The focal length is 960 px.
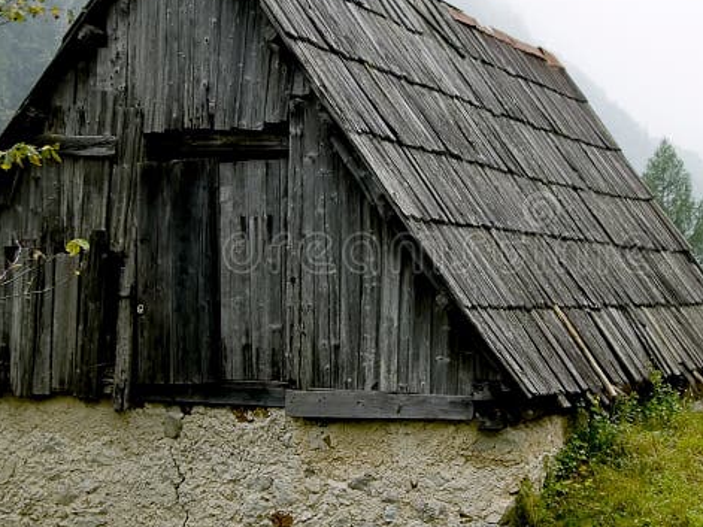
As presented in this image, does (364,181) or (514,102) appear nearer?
(364,181)

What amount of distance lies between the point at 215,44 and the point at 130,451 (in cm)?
401

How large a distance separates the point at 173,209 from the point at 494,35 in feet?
24.1

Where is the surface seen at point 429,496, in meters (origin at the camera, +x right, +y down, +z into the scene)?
(0.65, 1.94, 8.00)

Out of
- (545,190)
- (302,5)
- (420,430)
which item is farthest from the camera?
(545,190)

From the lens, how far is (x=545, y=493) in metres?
8.12

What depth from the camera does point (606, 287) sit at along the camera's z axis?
10.6m

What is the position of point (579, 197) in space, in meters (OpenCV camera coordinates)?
(2.96, -0.85, 12.18)

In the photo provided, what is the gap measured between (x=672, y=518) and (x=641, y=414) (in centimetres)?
177

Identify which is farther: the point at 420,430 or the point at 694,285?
the point at 694,285

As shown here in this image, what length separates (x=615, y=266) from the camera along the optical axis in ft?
37.1

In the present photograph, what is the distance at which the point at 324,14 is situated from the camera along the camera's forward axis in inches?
392

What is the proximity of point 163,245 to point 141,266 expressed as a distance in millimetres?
314

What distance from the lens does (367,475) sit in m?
8.26

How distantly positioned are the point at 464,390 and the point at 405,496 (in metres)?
1.05

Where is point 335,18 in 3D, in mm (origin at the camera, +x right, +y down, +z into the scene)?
(-172, -2592, 10112)

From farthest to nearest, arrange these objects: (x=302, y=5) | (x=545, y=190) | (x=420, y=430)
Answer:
(x=545, y=190)
(x=302, y=5)
(x=420, y=430)

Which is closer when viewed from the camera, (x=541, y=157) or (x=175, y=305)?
(x=175, y=305)

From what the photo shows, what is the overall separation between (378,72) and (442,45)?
9.15 feet

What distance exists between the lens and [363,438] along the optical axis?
8.30 metres

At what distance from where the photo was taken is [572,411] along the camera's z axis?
342 inches

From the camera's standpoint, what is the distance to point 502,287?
8544mm

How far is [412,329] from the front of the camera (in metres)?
8.12
